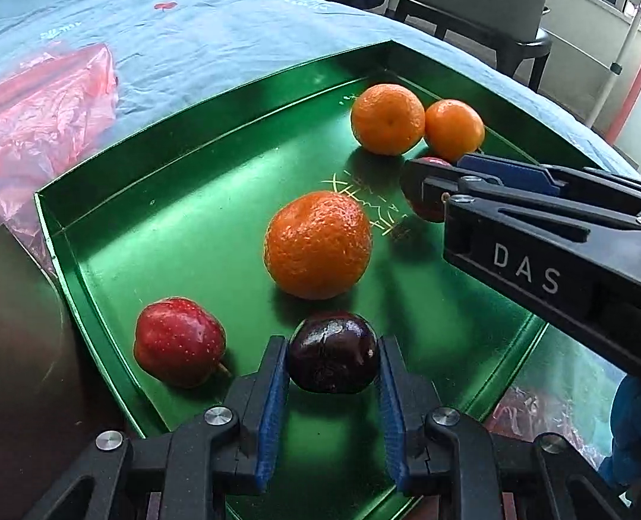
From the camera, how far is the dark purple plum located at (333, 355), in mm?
106 millimeters.

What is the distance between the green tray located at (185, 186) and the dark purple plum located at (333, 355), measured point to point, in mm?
Around 144 millimeters.

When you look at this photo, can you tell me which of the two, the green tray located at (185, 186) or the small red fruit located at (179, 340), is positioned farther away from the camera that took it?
I'd go with the green tray.

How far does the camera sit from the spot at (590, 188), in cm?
I'd estimate 11.9 centimeters.

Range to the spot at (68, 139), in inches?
I'd estimate 7.1 inches.

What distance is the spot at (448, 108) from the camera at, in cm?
It's 20.4 centimeters away.

